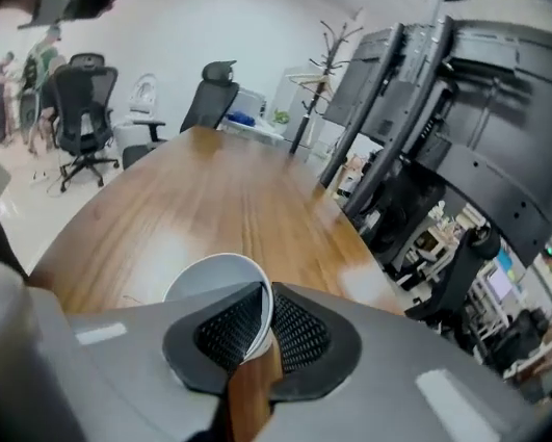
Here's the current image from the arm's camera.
Measure the straight-line distance from point (187,150) to the white cup near (211,281). (in cm) A rough figure will do. Answer: Roughly 44cm.
How far apart, point to point, are point (329,76) and point (225,321) (cm)? A rough figure will do. Answer: Roughly 129cm.
how far is it point (216,307) to point (300,330)
(in cm) A rough figure will do. Answer: Roughly 5cm.
Is the white cup near (211,281) located more distant from the camera compared to point (225,321)? (yes/no) Answer: Yes.
Quick check: how far is point (305,205) from point (300,317) (cm)? A rough figure will do. Answer: Roughly 36cm.
ok so point (216,307) and point (305,205), which one is further away from the camera in this shot Answer: Point (305,205).
What depth does the camera see point (187,150) at (cm)? A rough figure will do. Answer: Roughly 41cm.
Of the two, point (329,76) and point (300,330), which is closest to the camera? Answer: Point (300,330).
